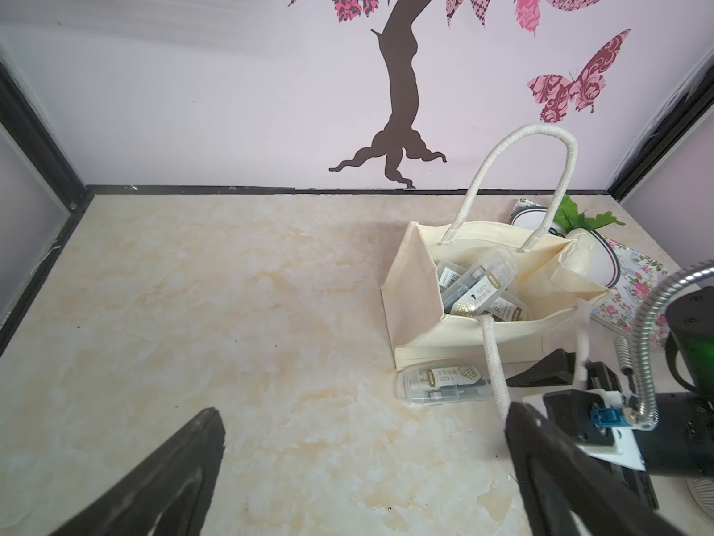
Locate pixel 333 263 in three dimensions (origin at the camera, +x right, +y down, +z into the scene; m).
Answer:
(-0.039, -0.008, 0.494)

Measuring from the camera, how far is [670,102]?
0.62 metres

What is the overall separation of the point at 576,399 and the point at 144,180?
2.247 feet

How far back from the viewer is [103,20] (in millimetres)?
384

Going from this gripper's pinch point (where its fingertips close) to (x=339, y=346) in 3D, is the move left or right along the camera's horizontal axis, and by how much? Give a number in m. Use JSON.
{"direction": "left", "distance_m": 0.025}

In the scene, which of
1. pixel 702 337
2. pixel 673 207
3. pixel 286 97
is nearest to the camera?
pixel 702 337

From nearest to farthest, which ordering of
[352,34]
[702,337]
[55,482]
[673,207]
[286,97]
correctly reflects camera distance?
[702,337]
[55,482]
[352,34]
[286,97]
[673,207]

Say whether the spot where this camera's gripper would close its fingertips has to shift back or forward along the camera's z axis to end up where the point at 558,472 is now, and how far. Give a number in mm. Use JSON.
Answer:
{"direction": "back", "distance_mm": 21}

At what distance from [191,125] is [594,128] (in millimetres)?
820

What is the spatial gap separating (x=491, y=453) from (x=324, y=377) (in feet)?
0.71

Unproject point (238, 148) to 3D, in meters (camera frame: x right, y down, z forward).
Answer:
(-0.213, -0.203, 0.538)

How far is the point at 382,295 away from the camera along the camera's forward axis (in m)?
0.47

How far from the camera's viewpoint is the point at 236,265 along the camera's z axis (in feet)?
1.54

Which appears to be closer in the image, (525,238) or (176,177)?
(525,238)

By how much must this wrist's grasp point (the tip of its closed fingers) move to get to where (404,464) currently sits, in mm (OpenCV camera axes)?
(52, 159, 245)

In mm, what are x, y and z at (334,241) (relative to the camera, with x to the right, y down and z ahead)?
(-39, -44, 521)

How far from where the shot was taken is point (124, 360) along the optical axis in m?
0.37

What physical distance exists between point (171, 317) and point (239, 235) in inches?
6.17

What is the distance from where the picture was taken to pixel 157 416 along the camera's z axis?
341mm

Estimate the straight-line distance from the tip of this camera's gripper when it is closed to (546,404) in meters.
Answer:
0.20

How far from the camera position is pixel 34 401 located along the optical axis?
0.34 meters

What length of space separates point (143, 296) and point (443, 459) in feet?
1.43

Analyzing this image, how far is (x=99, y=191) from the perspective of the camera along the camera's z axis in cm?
53.6

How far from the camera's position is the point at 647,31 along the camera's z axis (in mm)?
510

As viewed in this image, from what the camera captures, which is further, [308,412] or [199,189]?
[199,189]

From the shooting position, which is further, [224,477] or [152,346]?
[152,346]

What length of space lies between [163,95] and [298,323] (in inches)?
15.34
